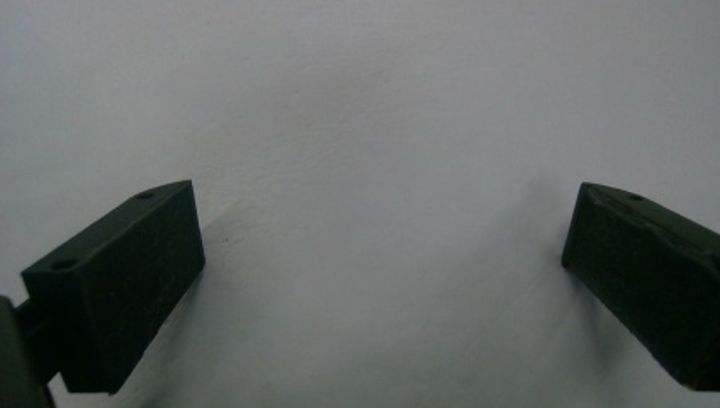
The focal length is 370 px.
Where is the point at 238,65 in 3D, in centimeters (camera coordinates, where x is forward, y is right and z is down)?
(12.4, -4.1, -4.7)

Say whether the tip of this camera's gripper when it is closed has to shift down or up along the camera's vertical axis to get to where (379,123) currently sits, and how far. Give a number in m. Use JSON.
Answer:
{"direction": "up", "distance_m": 0.021}

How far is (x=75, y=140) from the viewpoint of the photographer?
0.111 m

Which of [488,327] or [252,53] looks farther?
[252,53]

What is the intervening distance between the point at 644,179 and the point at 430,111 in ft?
0.220

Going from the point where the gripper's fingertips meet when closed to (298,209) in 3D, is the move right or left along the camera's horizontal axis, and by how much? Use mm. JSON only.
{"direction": "left", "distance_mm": 22}

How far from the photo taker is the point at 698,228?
0.063 meters

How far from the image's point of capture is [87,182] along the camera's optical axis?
10.6 cm

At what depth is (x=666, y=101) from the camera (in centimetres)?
12.1

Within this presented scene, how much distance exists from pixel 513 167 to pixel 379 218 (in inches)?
1.73

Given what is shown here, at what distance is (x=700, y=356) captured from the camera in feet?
0.183

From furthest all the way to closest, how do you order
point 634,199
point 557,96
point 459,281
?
point 557,96 → point 459,281 → point 634,199

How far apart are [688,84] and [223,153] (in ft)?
0.507

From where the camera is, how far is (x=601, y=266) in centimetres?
7.4

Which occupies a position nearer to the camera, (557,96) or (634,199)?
(634,199)

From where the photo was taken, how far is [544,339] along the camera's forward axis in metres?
0.091

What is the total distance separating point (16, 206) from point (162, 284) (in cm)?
6.8

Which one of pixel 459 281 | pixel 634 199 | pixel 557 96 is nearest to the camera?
pixel 634 199

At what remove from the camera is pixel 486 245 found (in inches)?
3.95

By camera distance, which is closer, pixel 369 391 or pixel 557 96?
pixel 369 391

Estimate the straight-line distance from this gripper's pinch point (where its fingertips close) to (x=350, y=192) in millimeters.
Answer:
8

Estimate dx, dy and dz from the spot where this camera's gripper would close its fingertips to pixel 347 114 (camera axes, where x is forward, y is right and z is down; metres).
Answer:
(0.009, -0.009, -0.024)

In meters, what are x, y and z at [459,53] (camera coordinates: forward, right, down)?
(0.128, 0.034, -0.052)

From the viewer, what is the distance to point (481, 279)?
0.317 ft

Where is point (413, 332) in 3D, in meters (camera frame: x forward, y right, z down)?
(0.091, 0.013, 0.032)

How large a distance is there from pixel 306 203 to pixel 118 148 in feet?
0.198

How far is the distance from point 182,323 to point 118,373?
0.103ft
